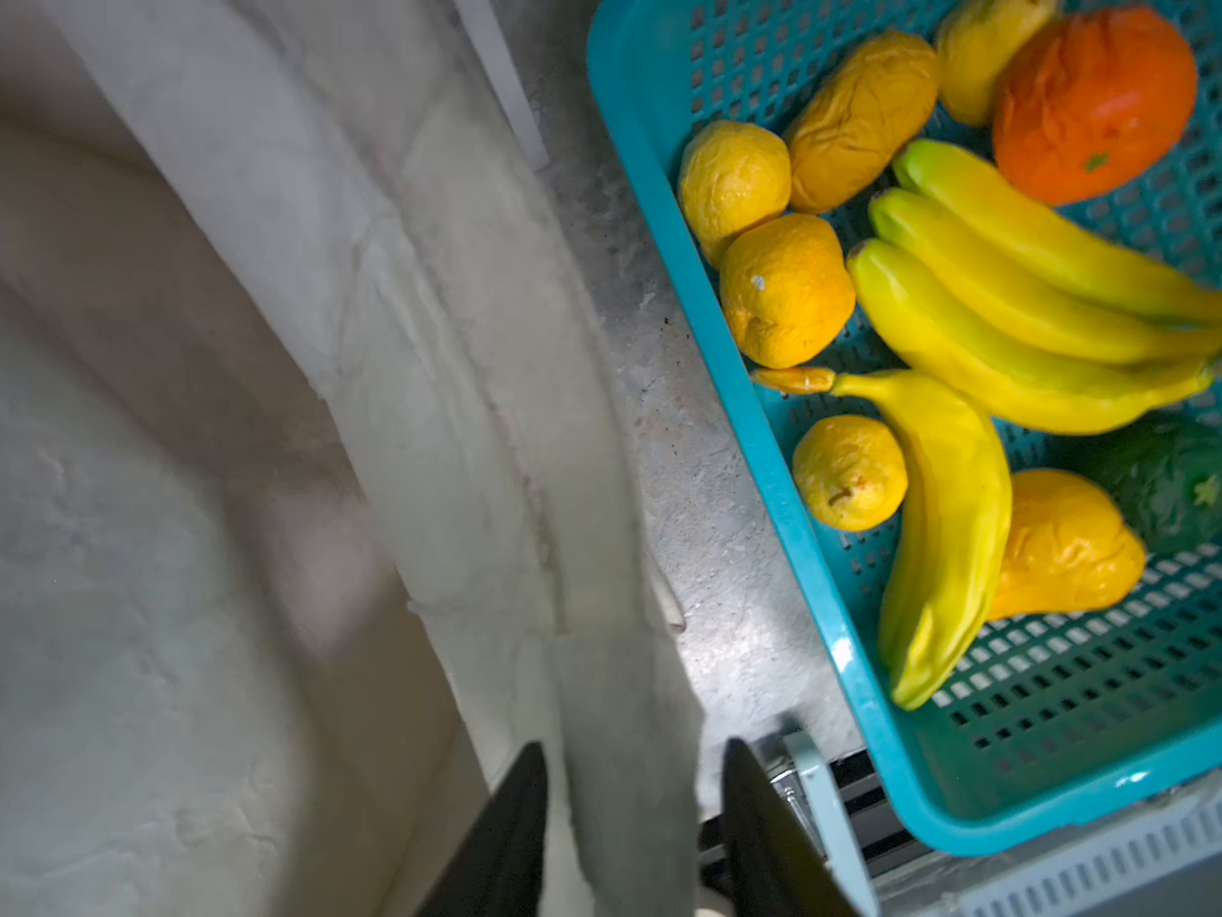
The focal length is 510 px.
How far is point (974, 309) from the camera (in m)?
0.25
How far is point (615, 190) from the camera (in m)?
0.30
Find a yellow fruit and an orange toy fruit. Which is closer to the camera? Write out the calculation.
Yellow fruit: at (784, 278), depth ≈ 23.6 cm
Orange toy fruit: at (1100, 84), depth ≈ 20.8 cm
Comparison: 20.8 < 23.6
Closer: orange toy fruit
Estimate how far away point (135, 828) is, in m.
0.14
